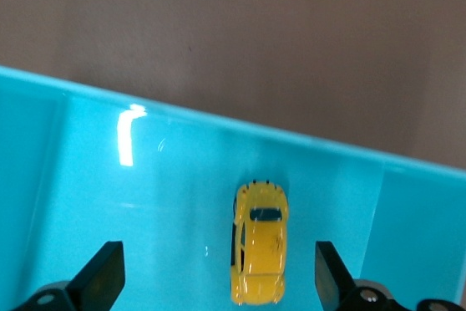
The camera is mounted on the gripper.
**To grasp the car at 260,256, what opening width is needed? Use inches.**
1.7 in

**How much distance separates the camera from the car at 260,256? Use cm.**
24.4 cm

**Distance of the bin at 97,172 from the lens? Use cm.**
26.3 cm

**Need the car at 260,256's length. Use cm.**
9.3 cm

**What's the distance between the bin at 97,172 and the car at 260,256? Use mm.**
146 mm

